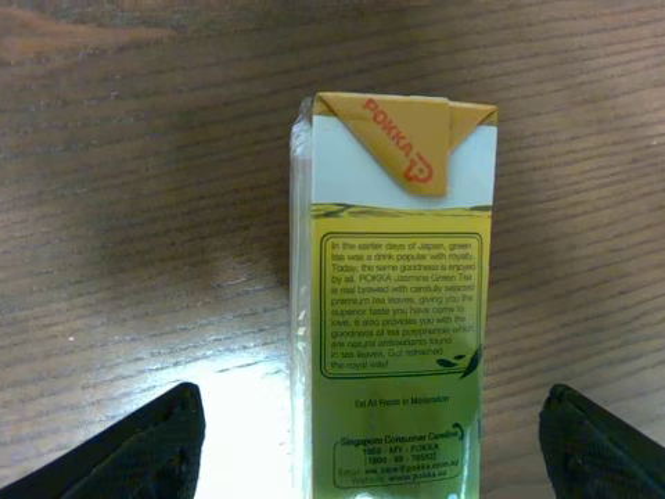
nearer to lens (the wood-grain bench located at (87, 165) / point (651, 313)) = wood-grain bench located at (87, 165)
